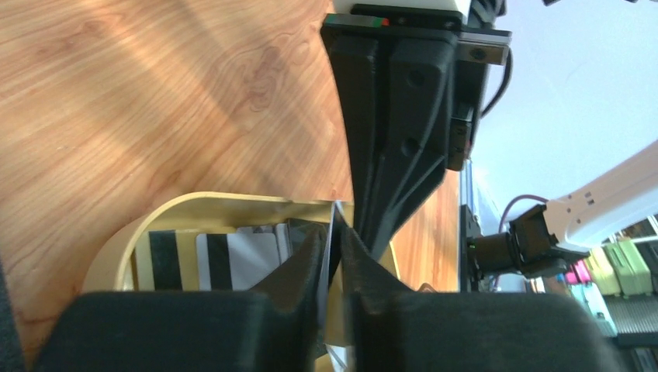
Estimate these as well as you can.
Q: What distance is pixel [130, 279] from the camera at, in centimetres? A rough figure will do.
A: Around 14 centimetres
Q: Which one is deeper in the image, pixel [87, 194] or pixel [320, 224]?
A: Pixel [320, 224]
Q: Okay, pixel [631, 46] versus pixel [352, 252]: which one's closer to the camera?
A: Pixel [352, 252]
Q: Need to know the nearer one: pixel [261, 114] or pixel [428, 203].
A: Pixel [261, 114]
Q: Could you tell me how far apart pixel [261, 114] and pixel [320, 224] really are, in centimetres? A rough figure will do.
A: Around 9 centimetres
